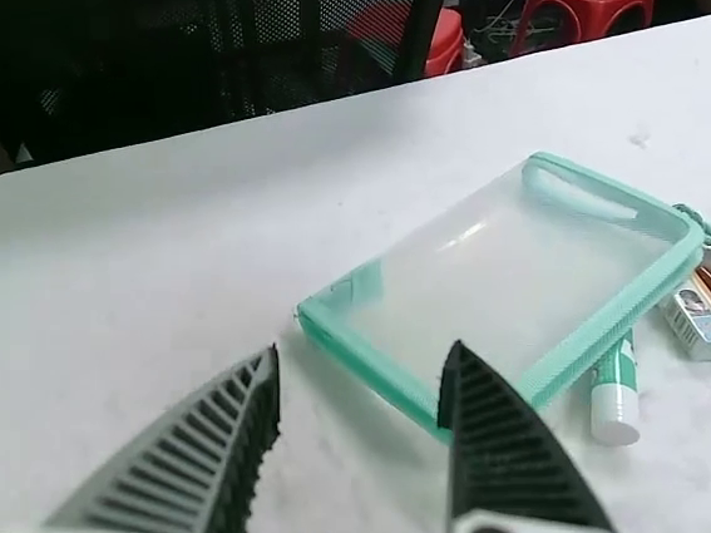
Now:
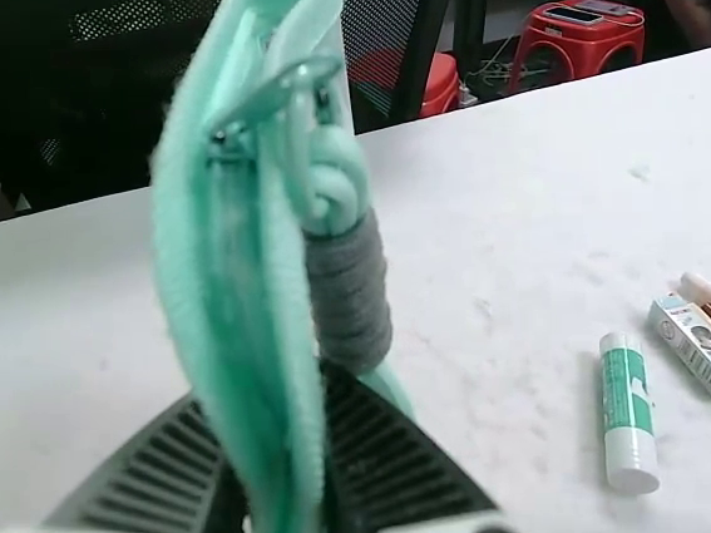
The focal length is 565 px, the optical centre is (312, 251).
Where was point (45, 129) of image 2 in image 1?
[46, 80]
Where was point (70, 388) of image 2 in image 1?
[78, 336]
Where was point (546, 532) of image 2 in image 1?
hidden
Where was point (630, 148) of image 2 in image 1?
[631, 112]
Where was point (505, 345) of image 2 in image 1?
[499, 304]
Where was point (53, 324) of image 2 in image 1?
[59, 275]
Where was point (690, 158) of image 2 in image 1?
[690, 124]
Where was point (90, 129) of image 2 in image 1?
[91, 81]
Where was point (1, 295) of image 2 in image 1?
[8, 246]
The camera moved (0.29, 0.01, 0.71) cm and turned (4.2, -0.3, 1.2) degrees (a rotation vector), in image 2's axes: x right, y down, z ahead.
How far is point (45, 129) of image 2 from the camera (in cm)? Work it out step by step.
Same point in image 1: (46, 80)
Lens distortion: small
Without the rotation = (46, 80) rotated by (-4.2, 0.3, -1.2) degrees = (52, 130)
Disparity in x = 52 − 45 = 7 px, too small to triangulate
Estimated depth ≈ 56.3 cm
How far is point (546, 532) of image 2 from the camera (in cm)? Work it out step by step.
Same point in image 1: hidden, so can't triangulate
Estimated depth ≈ 23.4 cm
